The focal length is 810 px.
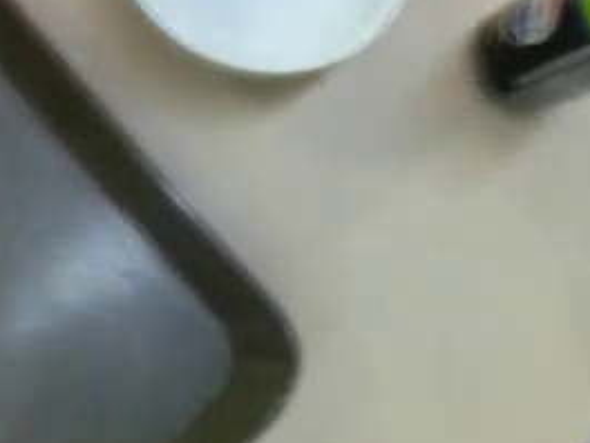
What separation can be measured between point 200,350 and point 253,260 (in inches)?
1.59

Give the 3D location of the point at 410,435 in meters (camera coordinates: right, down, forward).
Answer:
(0.048, 0.088, 0.326)

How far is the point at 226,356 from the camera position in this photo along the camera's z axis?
31.0 centimetres

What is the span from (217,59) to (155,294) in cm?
9.1

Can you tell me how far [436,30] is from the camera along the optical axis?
0.33 metres

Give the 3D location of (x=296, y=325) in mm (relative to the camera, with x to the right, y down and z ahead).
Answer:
(0, 40, 310)

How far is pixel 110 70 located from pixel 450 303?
0.17 m

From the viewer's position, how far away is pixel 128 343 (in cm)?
30.0

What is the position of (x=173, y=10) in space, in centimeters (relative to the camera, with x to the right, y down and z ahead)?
(-4.4, -7.6, 28.5)

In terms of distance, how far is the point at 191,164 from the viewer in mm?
299

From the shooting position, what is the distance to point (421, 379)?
327mm

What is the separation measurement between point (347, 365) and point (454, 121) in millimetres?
110

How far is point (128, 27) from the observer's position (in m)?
0.29

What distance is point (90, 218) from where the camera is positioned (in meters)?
0.30

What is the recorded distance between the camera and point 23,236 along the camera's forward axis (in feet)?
0.95

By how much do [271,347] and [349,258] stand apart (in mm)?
47

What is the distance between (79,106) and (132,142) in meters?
0.02

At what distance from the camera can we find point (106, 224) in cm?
29.8
